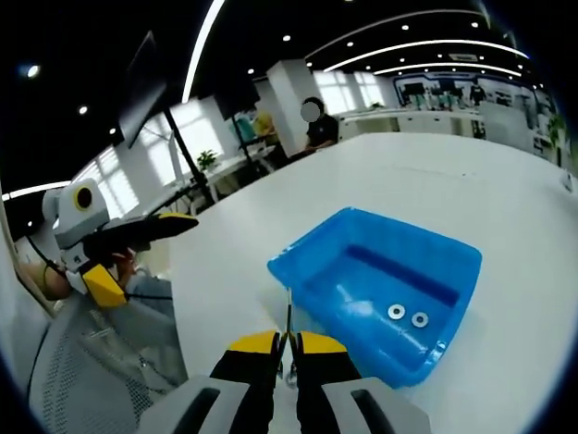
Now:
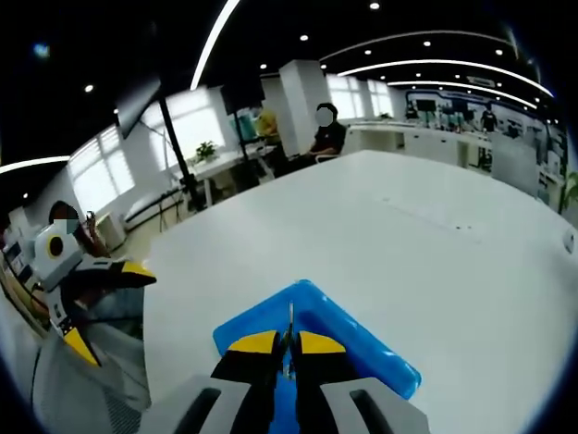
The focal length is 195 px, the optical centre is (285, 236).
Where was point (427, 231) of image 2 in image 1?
[435, 180]
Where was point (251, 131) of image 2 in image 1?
[250, 133]
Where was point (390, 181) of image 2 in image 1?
[393, 152]
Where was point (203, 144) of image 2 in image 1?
[203, 154]
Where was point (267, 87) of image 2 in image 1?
[260, 89]
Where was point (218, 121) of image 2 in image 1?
[214, 130]
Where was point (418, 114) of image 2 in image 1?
[408, 99]
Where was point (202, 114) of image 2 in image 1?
[197, 125]
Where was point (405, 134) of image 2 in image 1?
[399, 118]
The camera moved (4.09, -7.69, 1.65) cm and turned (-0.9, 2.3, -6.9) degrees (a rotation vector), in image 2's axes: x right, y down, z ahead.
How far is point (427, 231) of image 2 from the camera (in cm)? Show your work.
In image 1: (435, 180)
Lens distortion: too large to triangulate
Depth ≈ 30.7 cm
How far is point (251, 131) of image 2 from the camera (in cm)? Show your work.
In image 1: (250, 133)
Lens distortion: too large to triangulate
Depth ≈ 158.0 cm
